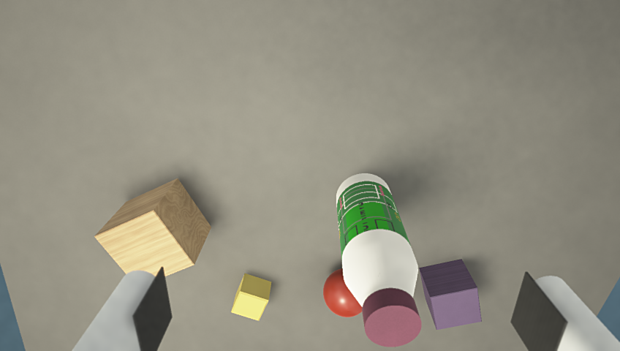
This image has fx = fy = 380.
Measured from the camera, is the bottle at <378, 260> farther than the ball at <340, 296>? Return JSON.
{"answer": false}
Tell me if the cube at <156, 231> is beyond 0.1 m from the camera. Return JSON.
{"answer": true}
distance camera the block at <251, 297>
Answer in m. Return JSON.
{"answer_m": 0.345}
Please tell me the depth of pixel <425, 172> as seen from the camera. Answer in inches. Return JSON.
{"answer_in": 12.6}
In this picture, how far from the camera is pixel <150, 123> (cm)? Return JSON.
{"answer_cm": 30.4}
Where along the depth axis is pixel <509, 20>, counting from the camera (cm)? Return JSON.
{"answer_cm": 26.8}
